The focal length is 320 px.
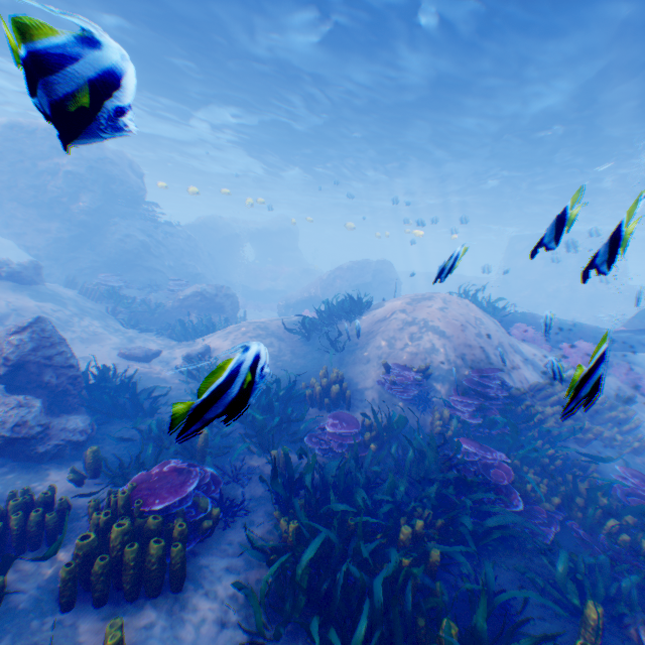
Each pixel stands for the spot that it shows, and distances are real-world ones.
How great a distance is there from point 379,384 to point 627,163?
73.0 ft

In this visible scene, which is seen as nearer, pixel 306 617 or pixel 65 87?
pixel 65 87

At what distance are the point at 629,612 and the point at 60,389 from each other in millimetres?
9956

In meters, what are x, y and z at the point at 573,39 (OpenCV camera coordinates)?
(8.40, -9.44, 10.77)

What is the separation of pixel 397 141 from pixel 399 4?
33.0 ft

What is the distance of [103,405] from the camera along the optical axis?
7.47 metres

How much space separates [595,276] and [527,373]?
87.3 feet

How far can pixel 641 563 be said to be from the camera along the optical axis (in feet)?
15.7

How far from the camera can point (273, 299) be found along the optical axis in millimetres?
31922

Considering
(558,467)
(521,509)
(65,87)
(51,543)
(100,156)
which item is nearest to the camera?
(65,87)

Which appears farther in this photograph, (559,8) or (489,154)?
(489,154)

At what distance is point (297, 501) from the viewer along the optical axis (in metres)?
4.86

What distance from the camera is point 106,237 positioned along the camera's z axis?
1825cm

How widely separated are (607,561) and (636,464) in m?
4.63

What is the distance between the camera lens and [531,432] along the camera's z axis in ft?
23.8

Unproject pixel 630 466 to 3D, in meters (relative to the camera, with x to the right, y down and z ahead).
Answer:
(7.37, 3.44, 7.72)

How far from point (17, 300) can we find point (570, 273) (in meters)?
38.0

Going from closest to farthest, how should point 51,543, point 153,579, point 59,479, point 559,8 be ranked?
point 153,579 < point 51,543 < point 59,479 < point 559,8

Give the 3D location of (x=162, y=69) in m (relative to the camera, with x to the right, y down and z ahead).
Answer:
(-7.75, -12.30, 15.65)

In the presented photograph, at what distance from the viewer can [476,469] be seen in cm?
606

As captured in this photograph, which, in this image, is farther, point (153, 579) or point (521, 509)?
point (521, 509)

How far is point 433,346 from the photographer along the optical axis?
9.06 metres

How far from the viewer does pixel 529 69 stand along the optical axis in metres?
12.4
